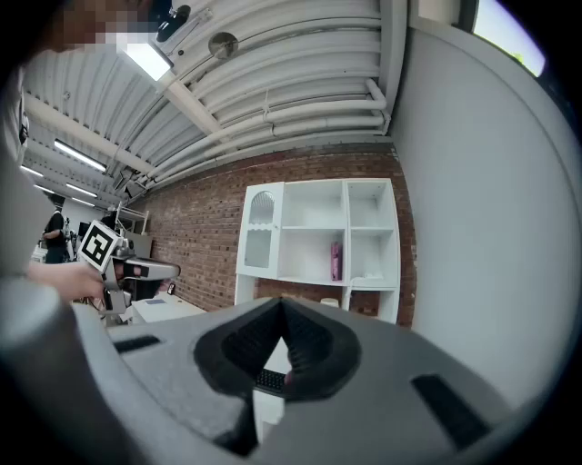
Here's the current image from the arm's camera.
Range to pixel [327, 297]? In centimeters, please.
Around 97.3 centimetres.
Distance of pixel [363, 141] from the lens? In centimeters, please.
Around 115.6 centimetres.
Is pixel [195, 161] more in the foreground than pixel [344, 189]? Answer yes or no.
No.
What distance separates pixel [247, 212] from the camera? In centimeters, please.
Around 94.9 centimetres.
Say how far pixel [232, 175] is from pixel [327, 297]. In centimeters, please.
Around 161.5 centimetres.
